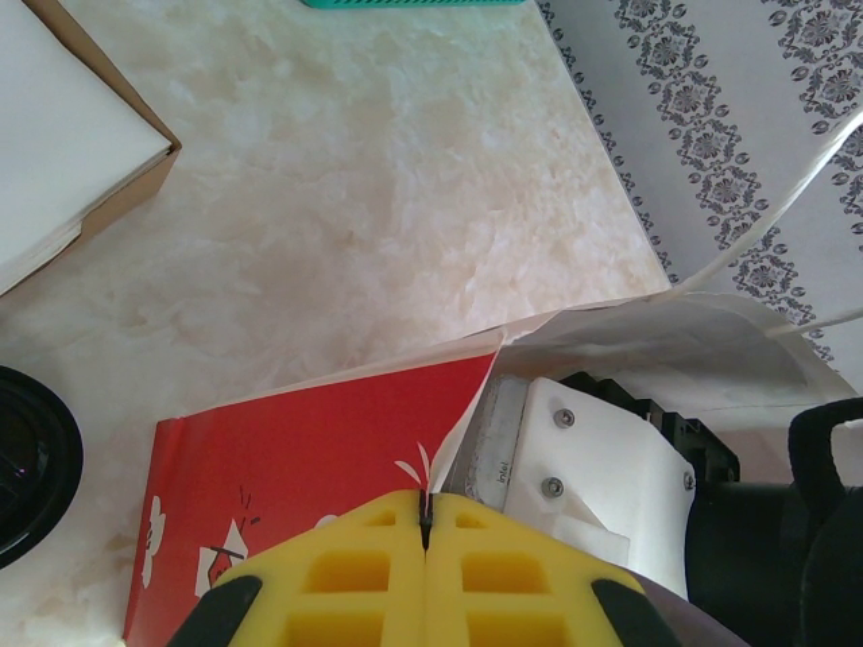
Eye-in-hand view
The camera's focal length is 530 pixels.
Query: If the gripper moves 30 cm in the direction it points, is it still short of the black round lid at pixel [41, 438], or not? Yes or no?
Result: no
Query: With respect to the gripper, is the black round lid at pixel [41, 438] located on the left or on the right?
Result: left
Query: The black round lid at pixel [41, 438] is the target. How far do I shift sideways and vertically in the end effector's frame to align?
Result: left 17.3 cm, down 7.6 cm
